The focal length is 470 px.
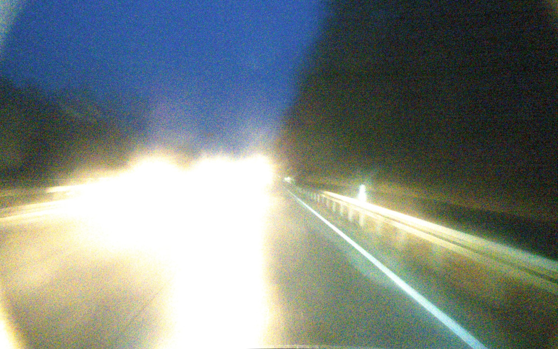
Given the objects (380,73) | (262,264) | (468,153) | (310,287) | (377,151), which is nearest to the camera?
(310,287)

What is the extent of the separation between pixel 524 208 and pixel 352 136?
27869mm

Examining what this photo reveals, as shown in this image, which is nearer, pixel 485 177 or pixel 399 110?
pixel 485 177

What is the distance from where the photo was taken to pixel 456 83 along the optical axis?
17295mm

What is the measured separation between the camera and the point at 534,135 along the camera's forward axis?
1146cm

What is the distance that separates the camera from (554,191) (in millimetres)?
8124

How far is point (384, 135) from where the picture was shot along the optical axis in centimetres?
2780

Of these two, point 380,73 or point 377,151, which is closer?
point 380,73

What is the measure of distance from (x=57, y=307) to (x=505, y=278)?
5293mm

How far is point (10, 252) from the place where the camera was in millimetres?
9080

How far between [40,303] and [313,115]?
1643 inches

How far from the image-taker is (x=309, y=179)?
158ft

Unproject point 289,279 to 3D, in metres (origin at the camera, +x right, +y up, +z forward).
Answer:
(0.09, -1.48, 6.78)

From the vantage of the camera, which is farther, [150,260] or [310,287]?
[150,260]

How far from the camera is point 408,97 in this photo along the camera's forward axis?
25.1 metres

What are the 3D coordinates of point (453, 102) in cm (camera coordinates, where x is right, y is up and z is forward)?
(620, 240, 1714)

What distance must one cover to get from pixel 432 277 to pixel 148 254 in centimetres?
485

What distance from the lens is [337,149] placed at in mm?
48377

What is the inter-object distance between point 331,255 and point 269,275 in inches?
83.8

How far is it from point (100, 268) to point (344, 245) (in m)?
5.02

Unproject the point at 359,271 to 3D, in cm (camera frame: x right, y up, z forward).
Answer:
(124, -154, 760)

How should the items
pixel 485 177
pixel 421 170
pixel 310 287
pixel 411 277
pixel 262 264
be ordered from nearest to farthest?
pixel 310 287
pixel 411 277
pixel 262 264
pixel 485 177
pixel 421 170

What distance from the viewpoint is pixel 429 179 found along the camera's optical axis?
15412 millimetres
